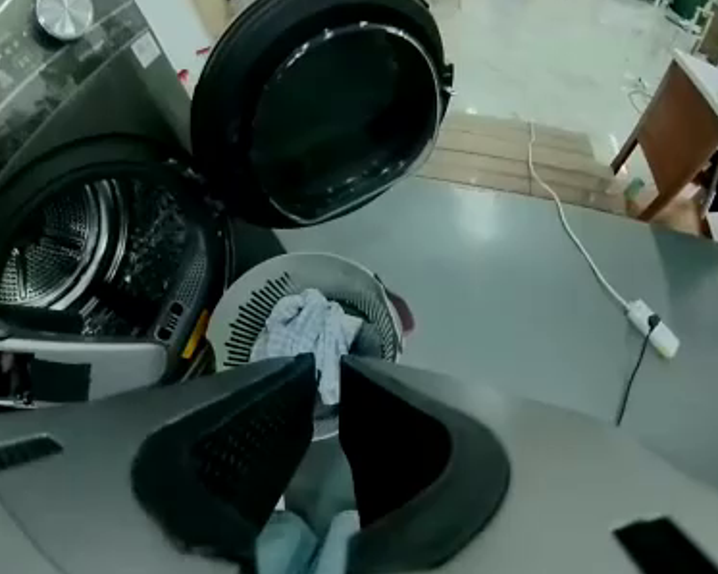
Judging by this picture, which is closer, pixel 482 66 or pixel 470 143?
pixel 470 143

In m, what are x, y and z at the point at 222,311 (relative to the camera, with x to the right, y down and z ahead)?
(-0.260, 0.054, 0.530)

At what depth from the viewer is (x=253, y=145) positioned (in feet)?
1.099

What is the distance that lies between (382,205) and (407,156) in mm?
359

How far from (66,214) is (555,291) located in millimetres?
1299

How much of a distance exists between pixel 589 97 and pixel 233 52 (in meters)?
2.257

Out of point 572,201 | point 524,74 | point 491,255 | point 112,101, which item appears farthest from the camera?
point 524,74

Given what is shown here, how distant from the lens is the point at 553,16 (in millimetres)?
1947

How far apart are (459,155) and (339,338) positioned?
928 mm

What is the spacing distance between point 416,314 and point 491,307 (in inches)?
7.66

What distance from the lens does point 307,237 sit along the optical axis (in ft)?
2.830

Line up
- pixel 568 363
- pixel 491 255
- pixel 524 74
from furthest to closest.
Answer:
pixel 524 74, pixel 491 255, pixel 568 363

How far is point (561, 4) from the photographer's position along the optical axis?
2073mm

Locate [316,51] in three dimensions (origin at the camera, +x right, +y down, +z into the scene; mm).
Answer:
(-46, -277, 269)

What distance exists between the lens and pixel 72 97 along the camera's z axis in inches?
6.55

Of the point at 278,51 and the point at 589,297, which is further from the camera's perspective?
the point at 589,297

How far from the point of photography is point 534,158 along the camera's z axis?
1.072 meters

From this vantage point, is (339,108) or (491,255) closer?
(339,108)

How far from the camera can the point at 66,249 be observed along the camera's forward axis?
543mm

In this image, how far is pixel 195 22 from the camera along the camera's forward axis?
0.856 meters

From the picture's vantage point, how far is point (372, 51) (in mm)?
308

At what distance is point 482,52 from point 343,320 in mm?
2323

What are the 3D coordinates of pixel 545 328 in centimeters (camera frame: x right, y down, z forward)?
(47.1, 12.1, 69.5)
